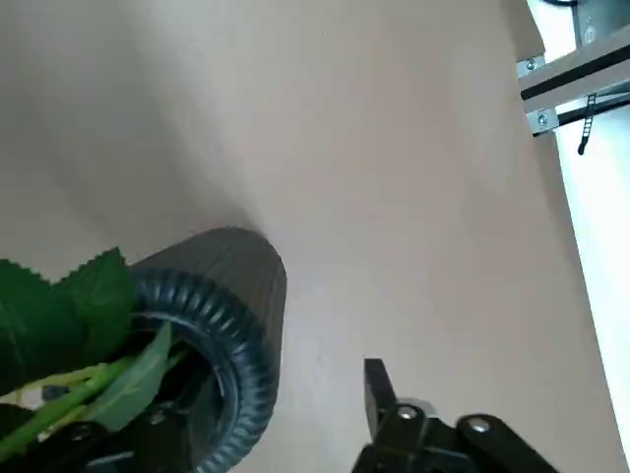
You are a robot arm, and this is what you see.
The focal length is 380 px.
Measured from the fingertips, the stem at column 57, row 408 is 8.2 cm away.
